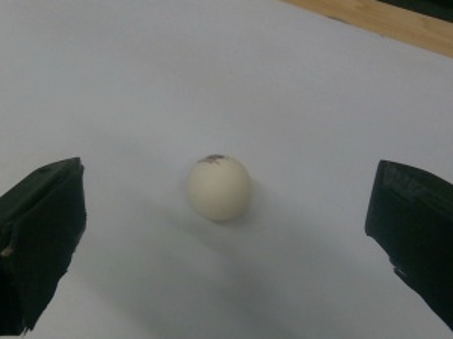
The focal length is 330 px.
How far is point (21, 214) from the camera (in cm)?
6.4
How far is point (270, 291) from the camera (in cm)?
19.2
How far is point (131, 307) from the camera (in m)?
0.186
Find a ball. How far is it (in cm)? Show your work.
Pixel: (217, 188)
Endpoints: (185, 188), (252, 188)
Apparent size = 252 - 185 = 67 px
Real size ≈ 3.9 cm
Distance = focal length * real size / apparent size = 330 * 3.9 / 67 = 19.2 cm
